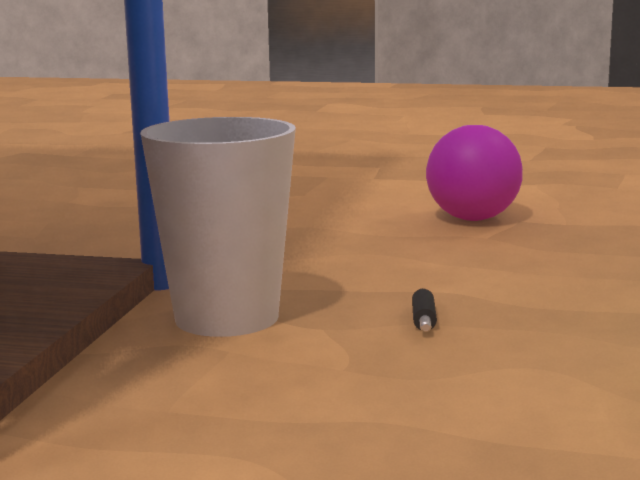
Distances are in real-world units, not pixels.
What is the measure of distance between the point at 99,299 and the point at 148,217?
68mm

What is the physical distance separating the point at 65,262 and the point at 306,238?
0.17 m

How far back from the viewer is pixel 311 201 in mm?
807

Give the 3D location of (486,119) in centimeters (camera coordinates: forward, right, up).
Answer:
(115.0, 18.1, 13.1)

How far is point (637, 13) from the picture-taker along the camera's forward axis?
2465mm

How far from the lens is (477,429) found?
0.43 meters

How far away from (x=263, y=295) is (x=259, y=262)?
19 mm

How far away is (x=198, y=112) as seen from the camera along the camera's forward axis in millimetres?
1233

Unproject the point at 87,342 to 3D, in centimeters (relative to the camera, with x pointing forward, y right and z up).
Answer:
(52.5, -11.5, -5.1)

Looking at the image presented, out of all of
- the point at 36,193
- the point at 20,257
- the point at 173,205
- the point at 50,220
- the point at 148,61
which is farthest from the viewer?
the point at 36,193

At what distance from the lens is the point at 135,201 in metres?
0.82

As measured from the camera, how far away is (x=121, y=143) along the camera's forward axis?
105.2 cm

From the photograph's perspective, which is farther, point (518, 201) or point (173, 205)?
point (518, 201)

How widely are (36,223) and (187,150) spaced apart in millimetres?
296

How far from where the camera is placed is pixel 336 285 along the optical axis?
61.1cm

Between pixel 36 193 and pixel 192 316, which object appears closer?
pixel 192 316

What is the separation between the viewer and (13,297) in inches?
21.78
